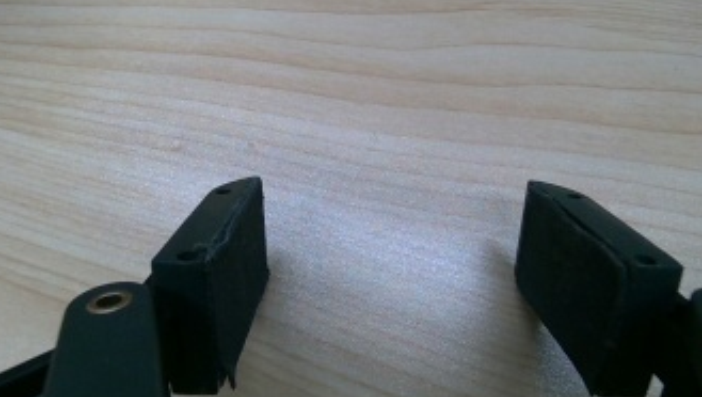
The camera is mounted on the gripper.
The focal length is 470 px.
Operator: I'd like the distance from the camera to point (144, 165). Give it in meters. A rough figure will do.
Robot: 0.12m
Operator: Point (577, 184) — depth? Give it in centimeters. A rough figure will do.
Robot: 12cm
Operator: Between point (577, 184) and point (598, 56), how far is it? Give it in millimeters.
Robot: 49mm
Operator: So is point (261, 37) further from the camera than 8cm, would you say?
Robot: yes
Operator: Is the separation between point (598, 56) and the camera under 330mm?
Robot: yes
